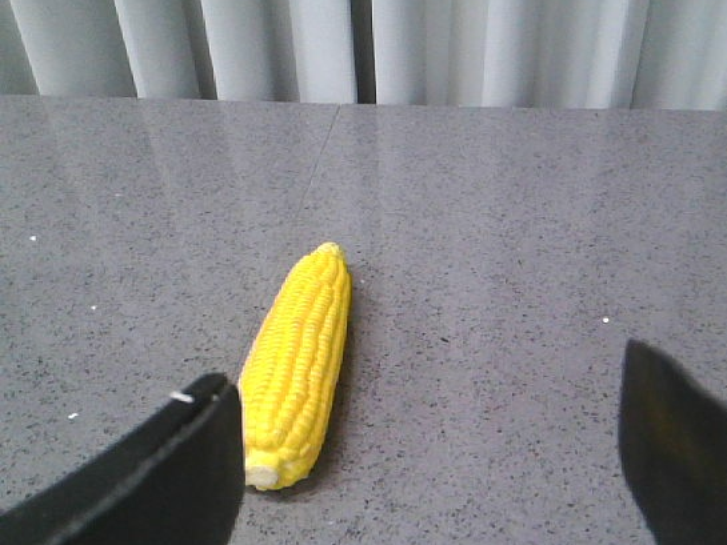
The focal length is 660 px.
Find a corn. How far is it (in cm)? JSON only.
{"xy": [291, 368], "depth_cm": 32.8}
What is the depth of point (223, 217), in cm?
52.7
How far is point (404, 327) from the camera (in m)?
0.422
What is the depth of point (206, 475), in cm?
9.8
